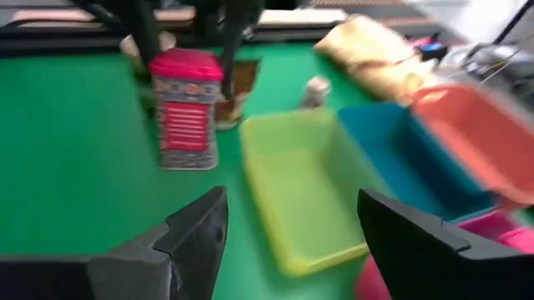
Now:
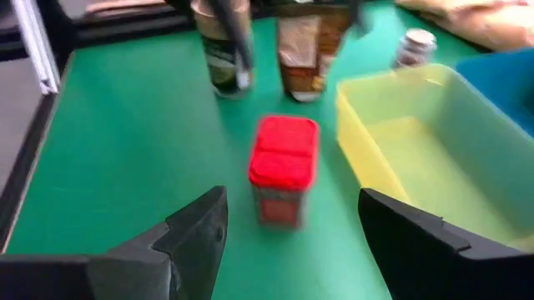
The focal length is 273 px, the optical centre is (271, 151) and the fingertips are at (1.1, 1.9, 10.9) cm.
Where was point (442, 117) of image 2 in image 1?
[329, 151]
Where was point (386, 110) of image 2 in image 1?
[287, 142]
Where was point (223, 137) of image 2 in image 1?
[151, 160]
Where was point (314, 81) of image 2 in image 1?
[231, 113]
